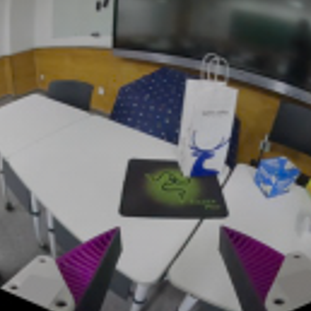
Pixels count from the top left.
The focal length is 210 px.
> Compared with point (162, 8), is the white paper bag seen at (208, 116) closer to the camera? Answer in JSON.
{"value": true}
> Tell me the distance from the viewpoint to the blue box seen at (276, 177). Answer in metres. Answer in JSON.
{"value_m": 0.546}
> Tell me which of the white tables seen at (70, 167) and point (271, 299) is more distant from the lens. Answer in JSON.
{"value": "white tables seen at (70, 167)"}
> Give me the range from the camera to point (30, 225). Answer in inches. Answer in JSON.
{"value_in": 50.9}
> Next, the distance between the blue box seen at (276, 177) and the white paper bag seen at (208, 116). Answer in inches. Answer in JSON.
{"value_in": 10.6}
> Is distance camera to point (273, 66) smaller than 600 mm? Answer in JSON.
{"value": false}
